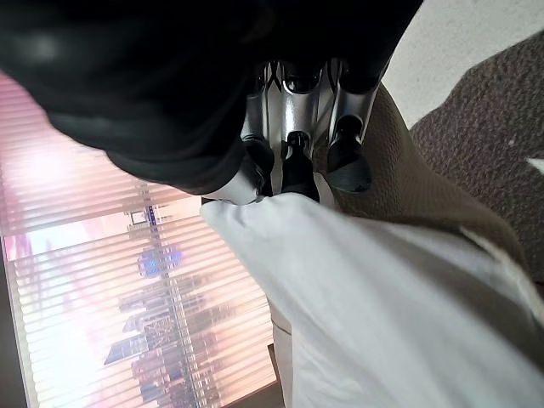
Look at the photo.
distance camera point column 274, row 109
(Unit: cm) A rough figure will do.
13 centimeters.
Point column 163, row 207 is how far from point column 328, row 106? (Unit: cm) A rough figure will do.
110 centimeters.
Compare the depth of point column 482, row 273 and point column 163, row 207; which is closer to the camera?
Point column 482, row 273.
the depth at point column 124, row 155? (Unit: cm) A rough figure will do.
7 centimeters.
